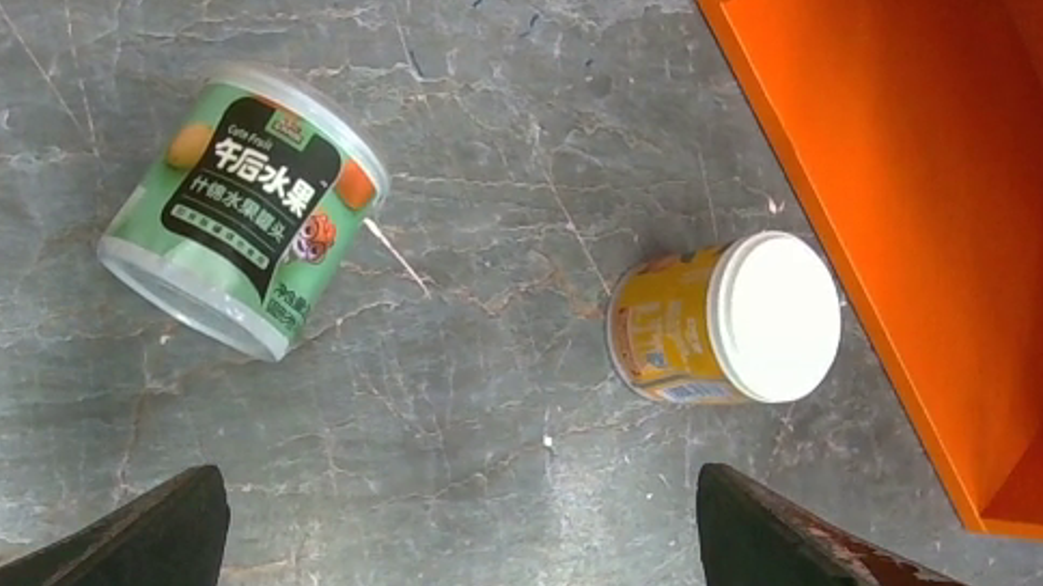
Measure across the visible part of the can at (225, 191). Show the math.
Real size ~ 6.0 cm
Opposite edges: (164, 151), (338, 266)
Size in pixels = sqrt((338 - 164)**2 + (266 - 151)**2) = 209 px
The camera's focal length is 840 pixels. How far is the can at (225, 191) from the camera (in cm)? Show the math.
Distance = focal length * real size / size in pixels = 840 * 6.0 / 209 = 24.1 cm
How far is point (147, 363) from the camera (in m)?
0.28
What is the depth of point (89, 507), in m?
0.27
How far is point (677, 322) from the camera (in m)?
0.33
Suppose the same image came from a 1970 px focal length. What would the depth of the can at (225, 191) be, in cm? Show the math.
Distance = focal length * real size / size in pixels = 1970 * 6.0 / 209 = 56.6 cm
